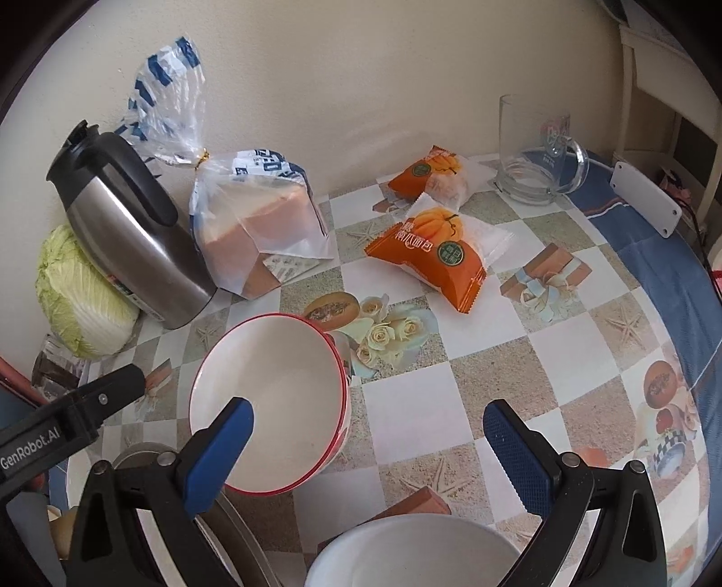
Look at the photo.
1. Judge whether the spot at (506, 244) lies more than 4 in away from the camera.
yes
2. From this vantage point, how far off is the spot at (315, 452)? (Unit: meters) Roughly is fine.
That's 0.18 m.
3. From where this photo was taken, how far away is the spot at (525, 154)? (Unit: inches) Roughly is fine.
Roughly 10 in from the viewpoint.
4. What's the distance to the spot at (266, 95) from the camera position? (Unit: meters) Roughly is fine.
0.23 m from the camera.
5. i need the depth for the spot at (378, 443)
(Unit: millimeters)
175 mm or so.
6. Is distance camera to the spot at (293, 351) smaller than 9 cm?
no
